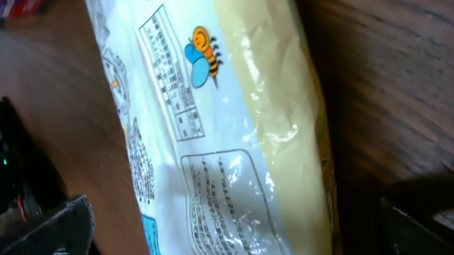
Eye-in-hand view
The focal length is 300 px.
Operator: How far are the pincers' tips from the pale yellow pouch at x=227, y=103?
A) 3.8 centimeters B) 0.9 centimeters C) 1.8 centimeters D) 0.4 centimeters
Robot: A
